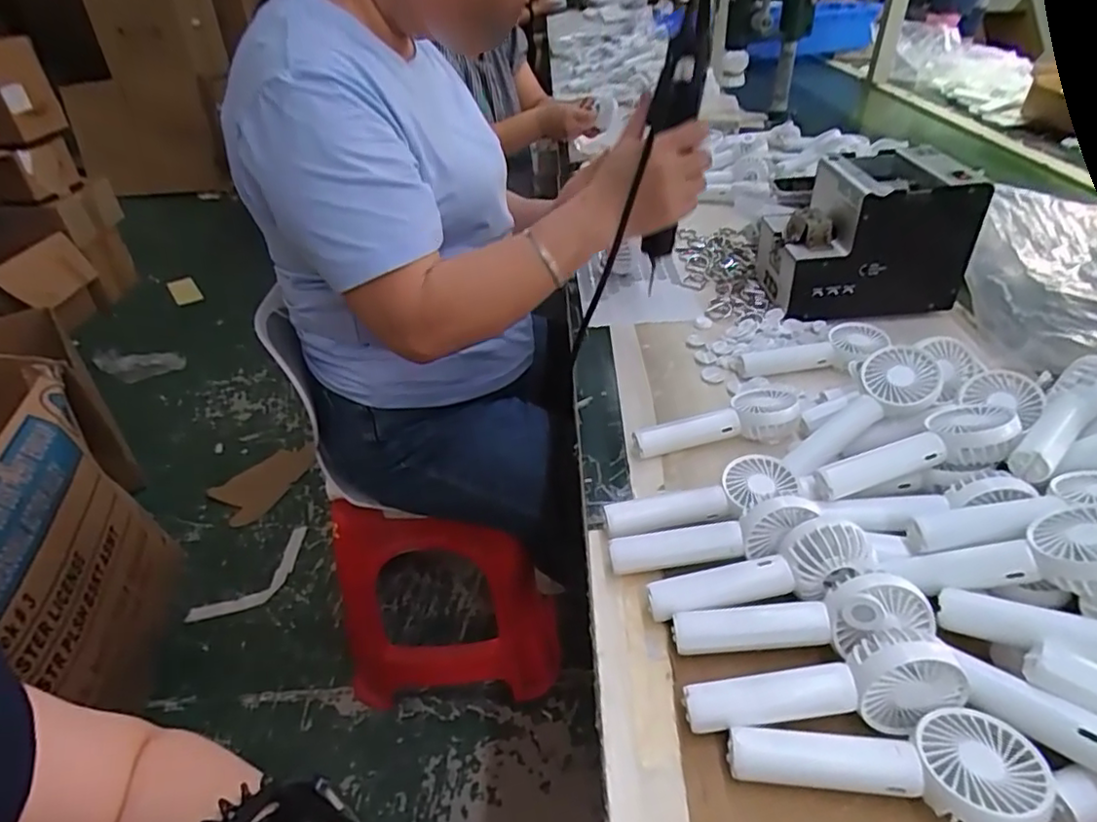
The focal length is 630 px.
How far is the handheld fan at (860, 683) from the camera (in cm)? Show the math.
Endpoints: (683, 689), (969, 692)
Physical size ≈ 15.3 cm
Apparent size = √((969 − 683)² + (692 − 689)²) = 286 px
Distance from the camera = focal length × physical size / apparent size = 630 × 15.3 / 286 = 33.7 cm
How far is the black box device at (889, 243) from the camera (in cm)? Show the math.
Endpoints: (757, 233), (979, 233)
Physical size ≈ 24.8 cm
Apparent size = 979 − 757 = 222 px
Distance from the camera = focal length × physical size / apparent size = 630 × 24.8 / 222 = 70.4 cm
